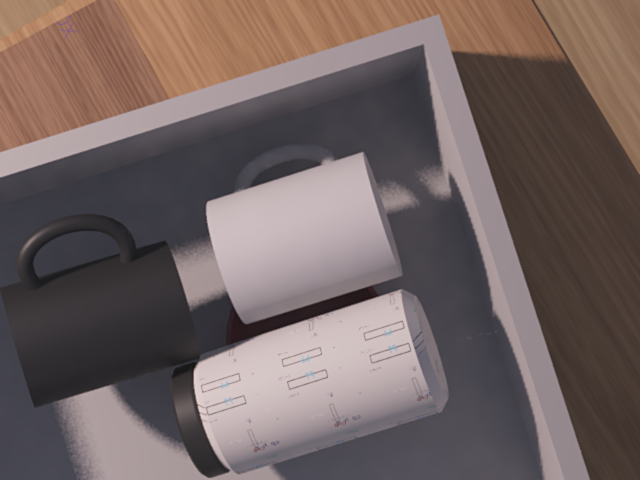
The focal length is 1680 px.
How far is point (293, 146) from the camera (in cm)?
105.1
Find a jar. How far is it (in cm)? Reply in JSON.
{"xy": [309, 386], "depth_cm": 96.6}
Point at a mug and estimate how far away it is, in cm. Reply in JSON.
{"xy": [97, 314], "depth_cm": 96.5}
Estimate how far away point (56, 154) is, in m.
0.96
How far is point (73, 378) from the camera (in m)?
0.97
